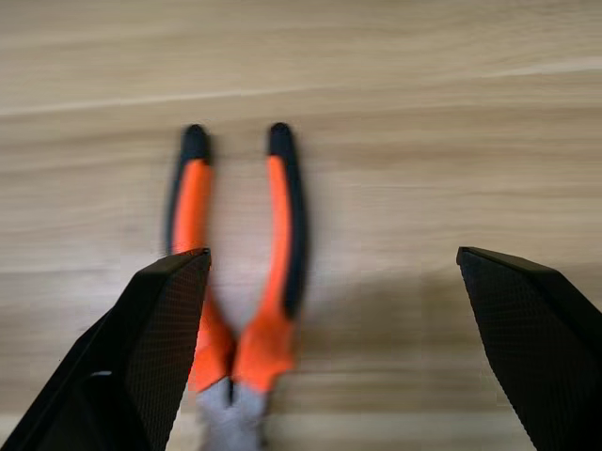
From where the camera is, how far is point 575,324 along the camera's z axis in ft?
0.206

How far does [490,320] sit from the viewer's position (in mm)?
88

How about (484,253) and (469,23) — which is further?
(469,23)

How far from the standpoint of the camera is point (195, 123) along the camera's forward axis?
0.188 metres

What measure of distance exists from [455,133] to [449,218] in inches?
1.67

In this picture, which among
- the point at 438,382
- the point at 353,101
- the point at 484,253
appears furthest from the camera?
the point at 353,101

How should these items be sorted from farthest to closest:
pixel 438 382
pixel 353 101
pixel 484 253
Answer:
pixel 353 101, pixel 438 382, pixel 484 253

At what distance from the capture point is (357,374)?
148 millimetres

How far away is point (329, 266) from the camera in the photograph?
0.159 metres

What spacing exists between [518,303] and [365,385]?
0.087m

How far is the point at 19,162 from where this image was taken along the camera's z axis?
0.191 meters

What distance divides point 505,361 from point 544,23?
7.45 inches

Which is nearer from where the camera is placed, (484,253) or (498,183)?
(484,253)

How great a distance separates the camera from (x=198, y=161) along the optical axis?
6.44 inches

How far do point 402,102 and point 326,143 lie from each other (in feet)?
0.140

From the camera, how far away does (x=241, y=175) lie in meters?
0.176

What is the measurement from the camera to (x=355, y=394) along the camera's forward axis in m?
0.146

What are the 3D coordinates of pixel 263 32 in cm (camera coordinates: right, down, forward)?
(-1.7, -10.4, 20.1)

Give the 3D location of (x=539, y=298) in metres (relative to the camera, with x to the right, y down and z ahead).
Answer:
(0.046, 0.014, 0.069)

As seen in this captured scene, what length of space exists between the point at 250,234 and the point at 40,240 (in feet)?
0.341

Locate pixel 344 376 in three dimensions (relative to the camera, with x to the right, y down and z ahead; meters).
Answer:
(0.020, 0.061, 0.148)

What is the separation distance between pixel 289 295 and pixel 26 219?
5.47 inches

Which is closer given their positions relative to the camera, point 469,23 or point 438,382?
point 438,382
